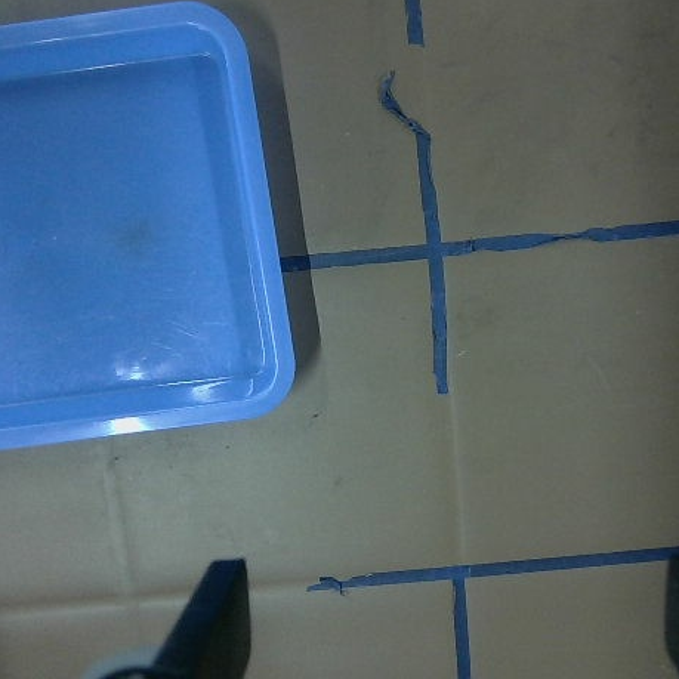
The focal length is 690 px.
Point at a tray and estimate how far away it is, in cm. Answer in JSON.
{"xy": [89, 221], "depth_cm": 46.4}
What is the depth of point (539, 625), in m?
0.52
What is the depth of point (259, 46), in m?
0.45
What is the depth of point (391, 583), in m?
0.51
